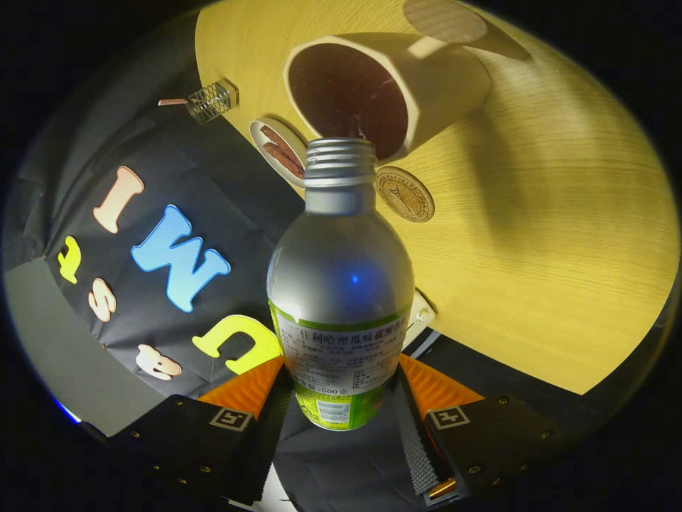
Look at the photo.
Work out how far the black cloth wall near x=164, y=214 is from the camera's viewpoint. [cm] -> The depth is 62.1cm.
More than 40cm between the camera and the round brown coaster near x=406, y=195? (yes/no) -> no
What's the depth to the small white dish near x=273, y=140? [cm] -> About 40.9cm.
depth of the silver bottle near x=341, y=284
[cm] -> Estimated at 7.7cm.
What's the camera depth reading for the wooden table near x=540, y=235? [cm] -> I'd estimate 18.3cm.
